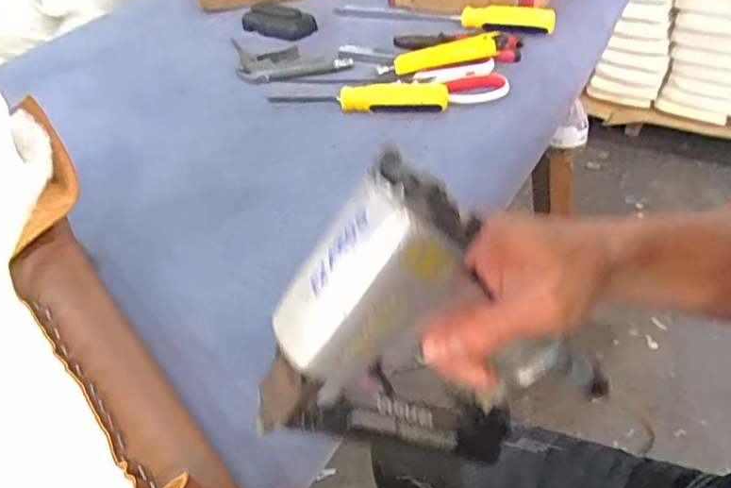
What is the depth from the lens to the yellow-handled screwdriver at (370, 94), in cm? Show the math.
Opposite edges: (268, 100), (449, 94)
True size parallel to the image plane ≈ 19.6 cm
Size in pixels = √((449 - 268)² + (100 - 94)²) = 181 px
Focal length ≈ 580 px
Depth = focal length · true size / size in pixels = 580 · 19.6 / 181 = 62.8 cm
